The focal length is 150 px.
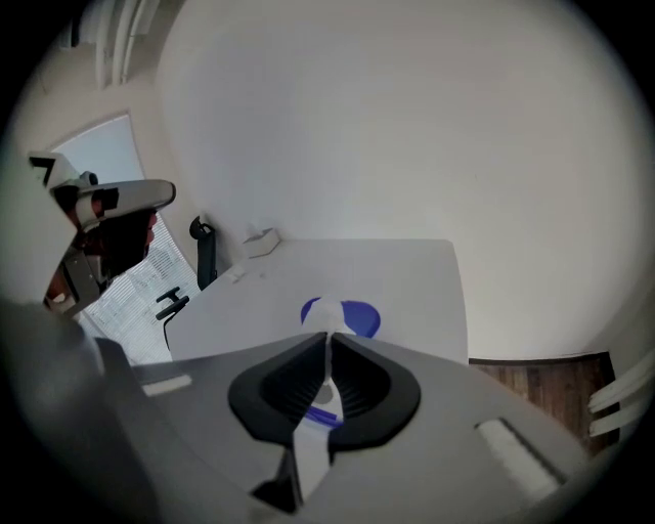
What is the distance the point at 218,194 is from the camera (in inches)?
28.72

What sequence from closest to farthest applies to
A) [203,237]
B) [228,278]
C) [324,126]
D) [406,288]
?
[406,288] < [324,126] < [228,278] < [203,237]

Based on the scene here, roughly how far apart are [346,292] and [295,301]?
116mm

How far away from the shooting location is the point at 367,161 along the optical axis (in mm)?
340

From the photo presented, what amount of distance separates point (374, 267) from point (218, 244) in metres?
1.27

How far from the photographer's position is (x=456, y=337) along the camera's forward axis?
0.17 m

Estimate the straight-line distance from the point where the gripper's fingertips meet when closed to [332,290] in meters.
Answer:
0.23

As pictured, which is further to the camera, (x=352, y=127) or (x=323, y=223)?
(x=323, y=223)

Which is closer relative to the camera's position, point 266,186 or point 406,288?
point 406,288

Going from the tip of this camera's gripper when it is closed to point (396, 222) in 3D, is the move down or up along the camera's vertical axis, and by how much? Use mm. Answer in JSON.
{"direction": "up", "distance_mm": 151}

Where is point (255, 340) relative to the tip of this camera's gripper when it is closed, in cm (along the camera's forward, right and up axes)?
(15.8, -14.0, -10.9)

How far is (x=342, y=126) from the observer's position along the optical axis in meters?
0.31

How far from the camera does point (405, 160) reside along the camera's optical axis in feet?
0.98

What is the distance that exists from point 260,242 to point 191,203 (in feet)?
3.39

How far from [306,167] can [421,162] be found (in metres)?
0.31

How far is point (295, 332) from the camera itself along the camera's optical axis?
0.26 metres

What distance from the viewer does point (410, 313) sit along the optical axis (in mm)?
234

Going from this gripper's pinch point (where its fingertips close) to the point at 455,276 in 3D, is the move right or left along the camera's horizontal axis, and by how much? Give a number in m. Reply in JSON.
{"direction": "right", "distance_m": 0.262}

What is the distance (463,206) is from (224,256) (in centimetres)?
151.7

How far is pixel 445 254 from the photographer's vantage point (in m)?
0.32

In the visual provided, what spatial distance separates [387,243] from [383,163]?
0.21m

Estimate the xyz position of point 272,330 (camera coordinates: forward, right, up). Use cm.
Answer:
(27.9, -11.4, -14.3)

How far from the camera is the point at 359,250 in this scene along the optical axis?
440 mm

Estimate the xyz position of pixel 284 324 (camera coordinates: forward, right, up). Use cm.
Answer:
(28.4, -9.2, -13.3)

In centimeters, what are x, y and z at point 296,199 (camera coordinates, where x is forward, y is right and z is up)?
(51.3, -11.9, 20.6)

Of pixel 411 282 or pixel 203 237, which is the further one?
pixel 203 237

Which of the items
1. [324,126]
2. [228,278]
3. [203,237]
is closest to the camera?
[324,126]
